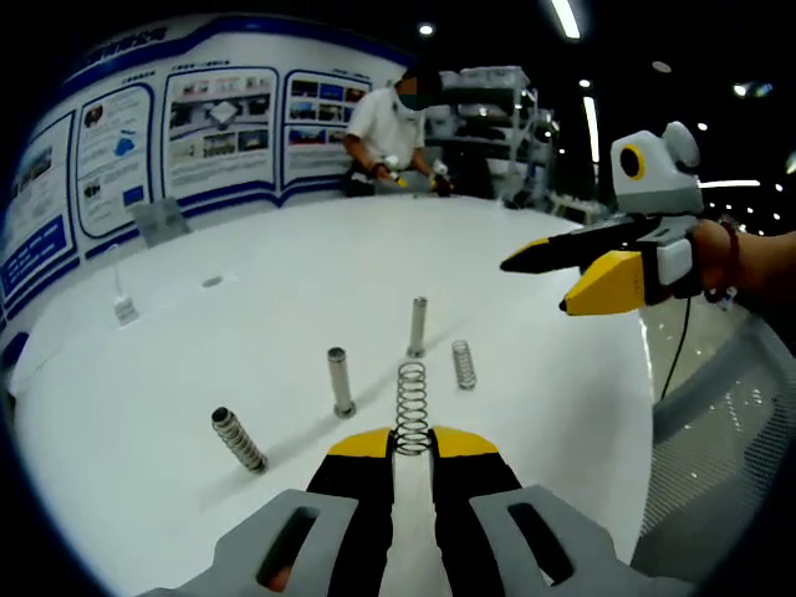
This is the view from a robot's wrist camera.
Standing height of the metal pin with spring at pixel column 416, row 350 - 0.06 m
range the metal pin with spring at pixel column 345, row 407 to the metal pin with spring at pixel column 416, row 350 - 0.09 m
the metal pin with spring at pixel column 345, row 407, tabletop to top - 0.06 m
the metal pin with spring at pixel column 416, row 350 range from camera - 0.24 m
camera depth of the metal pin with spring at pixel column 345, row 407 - 0.18 m
